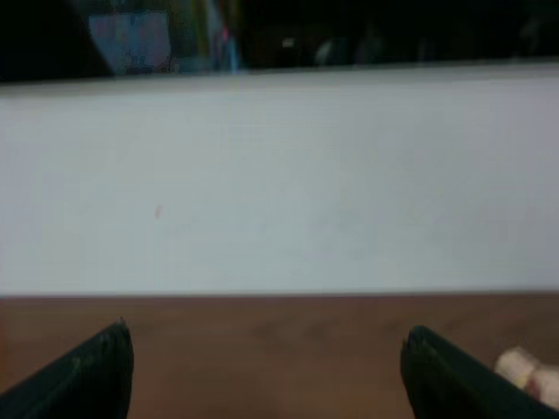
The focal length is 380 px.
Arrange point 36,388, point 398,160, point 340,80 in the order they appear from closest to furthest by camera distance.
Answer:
point 36,388 → point 340,80 → point 398,160

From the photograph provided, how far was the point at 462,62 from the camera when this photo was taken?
54.8 centimetres

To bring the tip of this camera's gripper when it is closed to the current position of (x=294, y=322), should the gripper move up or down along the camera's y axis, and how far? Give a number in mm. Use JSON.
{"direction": "down", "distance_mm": 151}

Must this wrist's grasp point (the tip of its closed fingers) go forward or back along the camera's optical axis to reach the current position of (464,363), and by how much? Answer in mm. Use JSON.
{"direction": "back", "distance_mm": 23}

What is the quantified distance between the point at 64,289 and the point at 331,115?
58.0 centimetres

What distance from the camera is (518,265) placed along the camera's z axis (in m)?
0.654

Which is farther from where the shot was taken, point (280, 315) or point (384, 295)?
point (384, 295)

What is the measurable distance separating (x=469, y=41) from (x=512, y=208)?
0.270 meters

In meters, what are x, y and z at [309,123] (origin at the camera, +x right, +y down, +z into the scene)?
(0.044, -0.128, 0.568)

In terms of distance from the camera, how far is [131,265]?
675mm

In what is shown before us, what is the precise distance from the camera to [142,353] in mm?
562

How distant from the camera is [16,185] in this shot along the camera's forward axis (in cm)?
62.0

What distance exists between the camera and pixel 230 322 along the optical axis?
0.622 metres

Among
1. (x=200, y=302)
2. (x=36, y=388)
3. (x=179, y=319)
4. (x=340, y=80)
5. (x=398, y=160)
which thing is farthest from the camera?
(x=200, y=302)

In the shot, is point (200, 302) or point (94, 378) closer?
point (94, 378)

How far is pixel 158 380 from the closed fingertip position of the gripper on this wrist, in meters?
0.494

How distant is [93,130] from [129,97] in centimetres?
8.3

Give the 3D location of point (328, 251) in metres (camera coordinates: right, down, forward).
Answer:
(0.084, 0.073, 0.650)

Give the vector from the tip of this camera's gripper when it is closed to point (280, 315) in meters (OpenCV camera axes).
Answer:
(0.004, 0.145, 0.539)

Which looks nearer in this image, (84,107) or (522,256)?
(84,107)

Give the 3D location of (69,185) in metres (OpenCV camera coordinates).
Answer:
(-0.351, -0.040, 0.617)

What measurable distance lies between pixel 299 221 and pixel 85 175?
1.183ft

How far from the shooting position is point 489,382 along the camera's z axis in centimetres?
6.6

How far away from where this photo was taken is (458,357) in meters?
0.075

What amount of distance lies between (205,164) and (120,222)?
0.616ft

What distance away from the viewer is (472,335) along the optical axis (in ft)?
1.903

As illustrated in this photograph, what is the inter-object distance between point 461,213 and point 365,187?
165 millimetres
